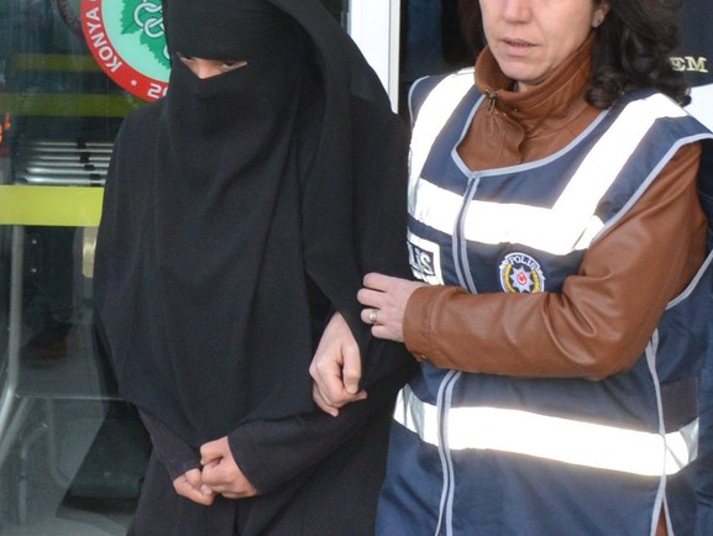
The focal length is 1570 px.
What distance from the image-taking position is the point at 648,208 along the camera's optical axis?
2.13 meters

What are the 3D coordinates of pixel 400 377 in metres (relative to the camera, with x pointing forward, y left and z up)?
(2.51, -0.07, -0.17)

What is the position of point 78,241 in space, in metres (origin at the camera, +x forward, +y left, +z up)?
(3.80, 0.67, 0.06)

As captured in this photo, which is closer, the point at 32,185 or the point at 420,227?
the point at 420,227

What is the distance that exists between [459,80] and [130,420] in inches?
70.6

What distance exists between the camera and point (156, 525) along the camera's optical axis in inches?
103

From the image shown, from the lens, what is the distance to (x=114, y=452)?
3.98 m

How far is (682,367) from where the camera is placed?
7.41 feet

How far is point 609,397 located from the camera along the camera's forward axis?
2.20 m

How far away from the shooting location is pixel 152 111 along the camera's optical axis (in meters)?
2.64

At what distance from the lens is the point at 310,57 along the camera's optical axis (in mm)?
2487

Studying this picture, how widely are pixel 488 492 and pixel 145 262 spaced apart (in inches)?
27.6

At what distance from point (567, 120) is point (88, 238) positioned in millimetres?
1840

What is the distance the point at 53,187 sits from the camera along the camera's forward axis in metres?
3.77

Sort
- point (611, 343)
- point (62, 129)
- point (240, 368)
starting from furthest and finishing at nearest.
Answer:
point (62, 129) > point (240, 368) > point (611, 343)

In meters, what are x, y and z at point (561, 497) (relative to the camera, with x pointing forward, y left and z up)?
(2.18, -0.28, -0.32)

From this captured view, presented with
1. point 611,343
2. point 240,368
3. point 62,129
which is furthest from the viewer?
point 62,129

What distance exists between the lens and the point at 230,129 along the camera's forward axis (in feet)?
7.98

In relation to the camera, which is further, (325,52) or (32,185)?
(32,185)

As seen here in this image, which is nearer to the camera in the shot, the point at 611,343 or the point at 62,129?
the point at 611,343

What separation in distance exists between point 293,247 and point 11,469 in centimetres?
173

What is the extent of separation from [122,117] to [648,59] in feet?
5.79

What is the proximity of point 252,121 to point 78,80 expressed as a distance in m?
1.42
